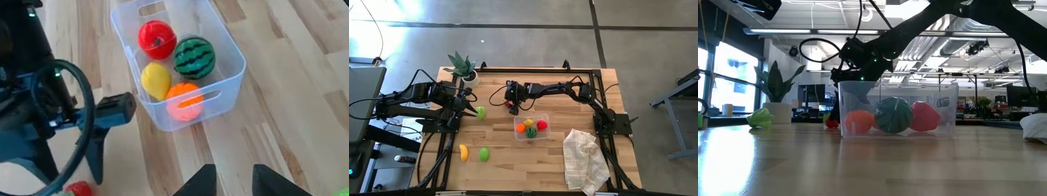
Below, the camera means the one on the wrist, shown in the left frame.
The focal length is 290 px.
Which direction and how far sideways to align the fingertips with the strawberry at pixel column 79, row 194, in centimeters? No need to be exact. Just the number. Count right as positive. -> -17
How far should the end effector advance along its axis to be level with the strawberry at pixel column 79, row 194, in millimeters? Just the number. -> 202
